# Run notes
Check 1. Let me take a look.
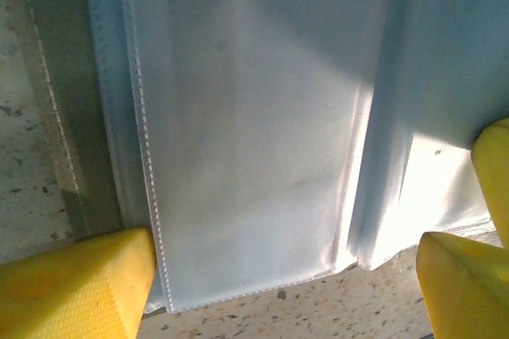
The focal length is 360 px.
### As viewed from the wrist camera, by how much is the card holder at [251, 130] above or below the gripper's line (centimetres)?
3.1 up

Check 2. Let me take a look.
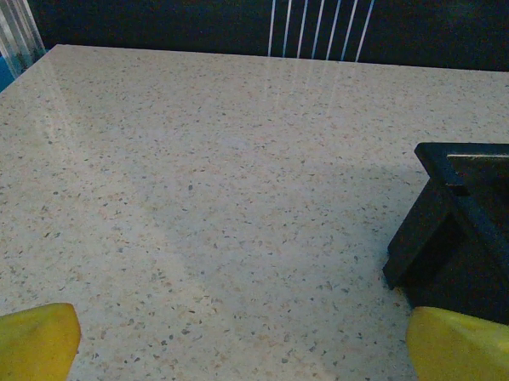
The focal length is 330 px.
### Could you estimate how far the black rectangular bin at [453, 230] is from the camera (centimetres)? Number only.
14.8

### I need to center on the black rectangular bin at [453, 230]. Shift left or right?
right

